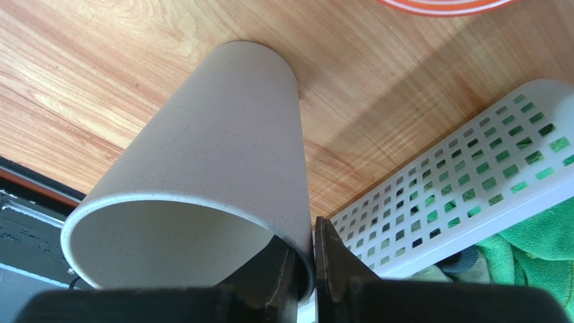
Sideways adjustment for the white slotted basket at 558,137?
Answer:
10.8 centimeters right
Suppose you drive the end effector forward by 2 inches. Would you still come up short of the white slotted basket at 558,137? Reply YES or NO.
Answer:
NO
